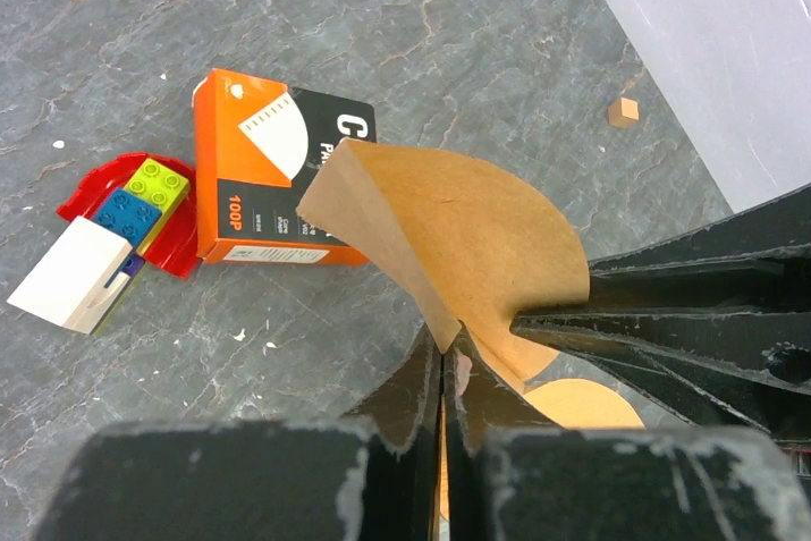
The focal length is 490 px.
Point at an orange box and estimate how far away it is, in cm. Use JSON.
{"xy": [273, 126], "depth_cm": 37.3}
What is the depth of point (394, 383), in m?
0.095
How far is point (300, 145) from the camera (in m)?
0.382
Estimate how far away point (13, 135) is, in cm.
36.9
